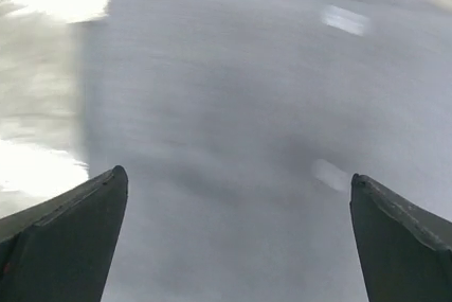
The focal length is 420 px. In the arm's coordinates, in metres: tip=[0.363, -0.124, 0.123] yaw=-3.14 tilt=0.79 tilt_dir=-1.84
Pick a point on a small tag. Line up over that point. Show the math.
Small tag: pixel (336, 17)
Spot straight below the gripper: (198, 138)
Offset right in the image ≈ 0.088 m
Offset up in the image ≈ 0.077 m
Image right, in the arm's axes = (cos(yaw), sin(yaw)) = (cos(-3.14), sin(-3.14)) = (-1.000, -0.002)
Image up, in the arm's axes = (-sin(yaw), cos(yaw)) = (0.002, -1.000)
Move = offset right * image right + offset up * image up = 0.088 * (-1.000, -0.002) + 0.077 * (0.002, -1.000) = (-0.088, -0.077) m
New position = tip + move = (0.363, -0.124) + (-0.088, -0.077) = (0.275, -0.201) m
Length of the move = sqrt((-0.088)^2 + (-0.077)^2) = 0.117 m
Lined up already (within 0.02 m)? 0.117 >= 0.02, so no
